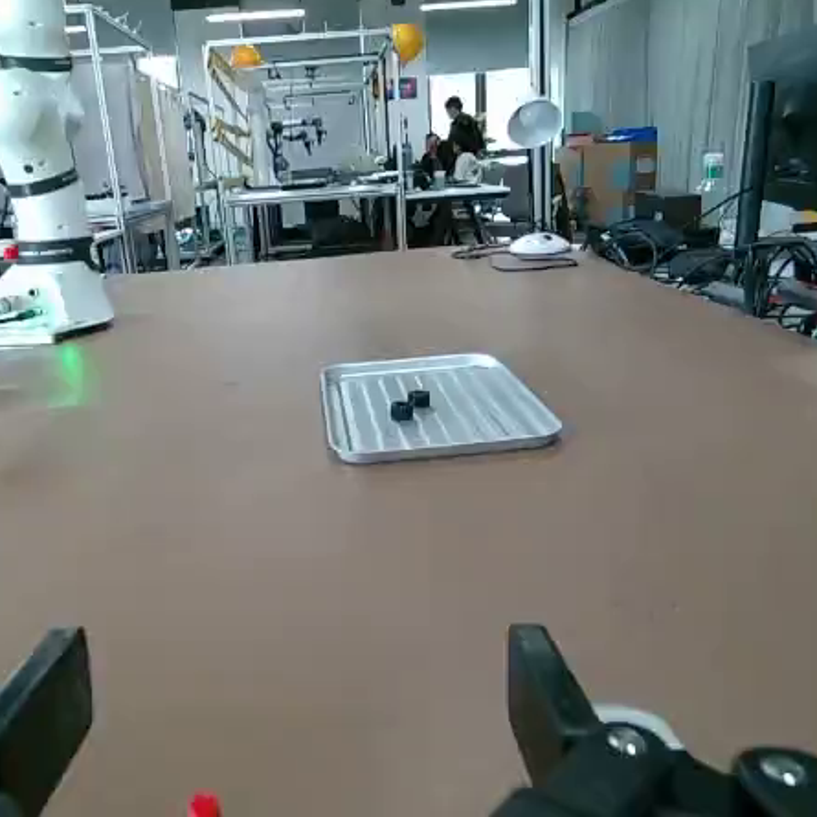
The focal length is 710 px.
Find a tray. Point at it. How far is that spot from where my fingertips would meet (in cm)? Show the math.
Where the fingertips would meet: at (305, 628), depth ≈ 15.6 cm
Tray: at (485, 412), depth ≈ 66.7 cm
Forward = object depth - fingertip depth = 66.7 - 15.6 = 51.1 cm
Right of the fingertips ≈ 14.1 cm
Down from the fingertips ≈ -2.4 cm
Distance = sqrt(forward^2 + right^2 + down^2) = sqrt(51.1^2 + 14.1^2 + (-2.4)^2) = 53.1 cm
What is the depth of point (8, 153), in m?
1.026
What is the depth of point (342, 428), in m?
0.647
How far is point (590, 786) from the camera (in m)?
0.086
